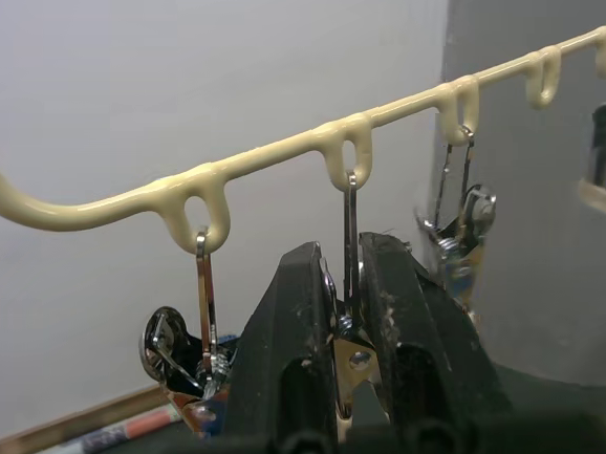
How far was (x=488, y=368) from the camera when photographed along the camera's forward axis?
6.3 cm

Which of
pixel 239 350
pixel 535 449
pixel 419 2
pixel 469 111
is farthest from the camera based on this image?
pixel 419 2

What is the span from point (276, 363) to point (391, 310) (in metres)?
0.02

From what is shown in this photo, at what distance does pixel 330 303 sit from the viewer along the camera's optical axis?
0.291ft

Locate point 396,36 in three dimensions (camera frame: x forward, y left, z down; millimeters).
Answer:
(755, -172, -349)

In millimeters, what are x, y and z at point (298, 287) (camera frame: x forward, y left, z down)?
(82, 1, 12)

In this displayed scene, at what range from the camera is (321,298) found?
0.264ft

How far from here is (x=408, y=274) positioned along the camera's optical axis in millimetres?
79

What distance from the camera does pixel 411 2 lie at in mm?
738

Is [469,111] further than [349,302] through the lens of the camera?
Yes

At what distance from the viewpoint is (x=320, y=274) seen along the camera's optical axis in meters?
0.09

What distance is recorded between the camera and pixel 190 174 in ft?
0.33

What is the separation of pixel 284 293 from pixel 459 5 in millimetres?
808

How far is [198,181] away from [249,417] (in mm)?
59

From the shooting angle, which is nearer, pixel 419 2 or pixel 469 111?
pixel 469 111

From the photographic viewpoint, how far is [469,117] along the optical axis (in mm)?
143

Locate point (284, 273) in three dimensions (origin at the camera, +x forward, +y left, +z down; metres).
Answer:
(0.089, 0.004, 0.010)

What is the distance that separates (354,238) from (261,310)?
2.9 cm

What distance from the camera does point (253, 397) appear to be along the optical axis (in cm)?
6.4

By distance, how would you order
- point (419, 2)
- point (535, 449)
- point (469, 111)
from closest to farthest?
point (535, 449)
point (469, 111)
point (419, 2)

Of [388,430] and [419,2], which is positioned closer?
[388,430]

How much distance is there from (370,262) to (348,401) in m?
0.04

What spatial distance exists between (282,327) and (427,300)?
2.6 cm
